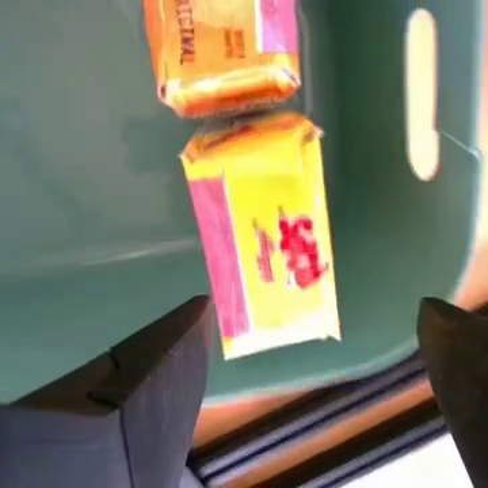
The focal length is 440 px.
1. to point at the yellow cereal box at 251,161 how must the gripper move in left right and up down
left: 1.8 centimeters, up: 3.4 centimeters
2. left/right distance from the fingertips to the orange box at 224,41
left: 2.4 centimeters
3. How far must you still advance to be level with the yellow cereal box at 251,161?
2.4 centimeters
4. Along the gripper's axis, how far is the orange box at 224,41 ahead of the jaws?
2.6 centimeters
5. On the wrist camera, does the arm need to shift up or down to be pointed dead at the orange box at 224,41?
up
